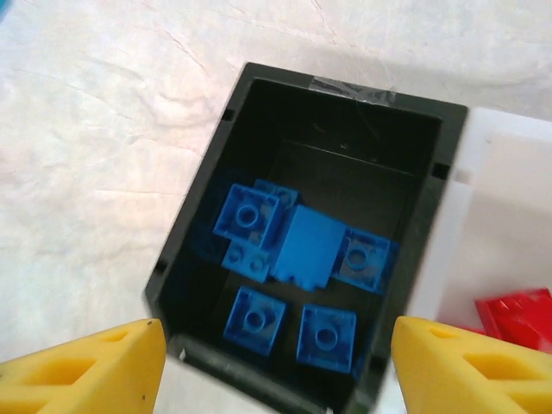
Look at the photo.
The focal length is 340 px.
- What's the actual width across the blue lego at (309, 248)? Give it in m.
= 0.033
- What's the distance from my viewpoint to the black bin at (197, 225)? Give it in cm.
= 18.5
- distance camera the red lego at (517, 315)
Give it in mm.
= 154
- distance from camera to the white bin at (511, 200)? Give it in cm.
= 20.5
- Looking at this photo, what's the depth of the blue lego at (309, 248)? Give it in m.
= 0.191
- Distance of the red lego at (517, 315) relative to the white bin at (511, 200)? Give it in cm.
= 8.1
